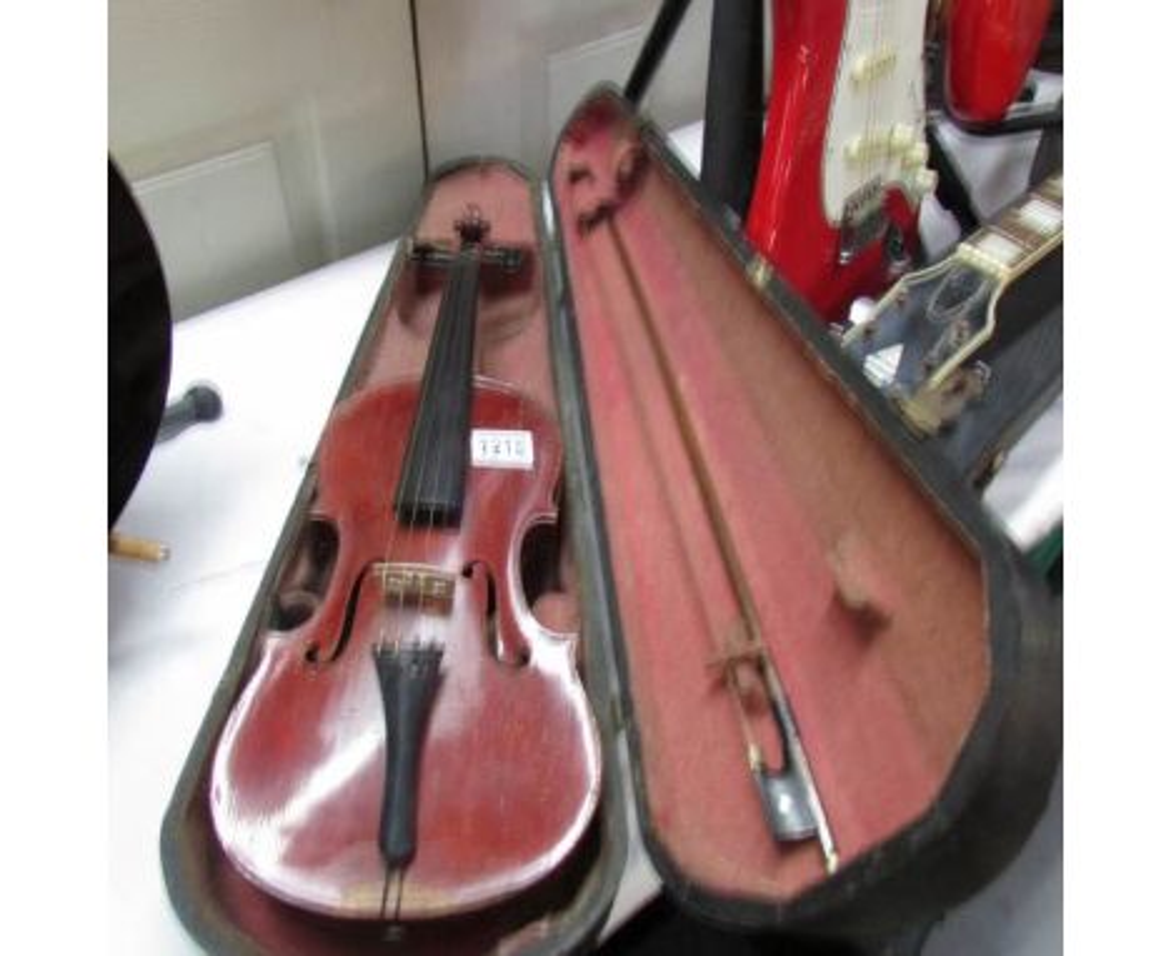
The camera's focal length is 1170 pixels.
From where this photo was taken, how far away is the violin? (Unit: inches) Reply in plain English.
The depth of the violin is 27.0 inches.
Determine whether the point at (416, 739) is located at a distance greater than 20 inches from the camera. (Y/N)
Y
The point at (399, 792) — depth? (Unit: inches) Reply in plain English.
From the lens, the point at (399, 792) is about 24.8 inches away.
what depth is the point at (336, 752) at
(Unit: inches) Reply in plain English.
In this image, the depth of the point at (336, 752) is roughly 25.9 inches.
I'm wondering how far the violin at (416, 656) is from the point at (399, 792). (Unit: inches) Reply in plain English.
The point at (399, 792) and the violin at (416, 656) are 3.4 inches apart.
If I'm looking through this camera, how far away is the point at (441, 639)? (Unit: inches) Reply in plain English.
In camera coordinates, the point at (441, 639) has a depth of 28.0 inches.
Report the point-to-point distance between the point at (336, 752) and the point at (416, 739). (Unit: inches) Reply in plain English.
A string stretched from the point at (336, 752) to the point at (416, 739) would measure 1.8 inches.
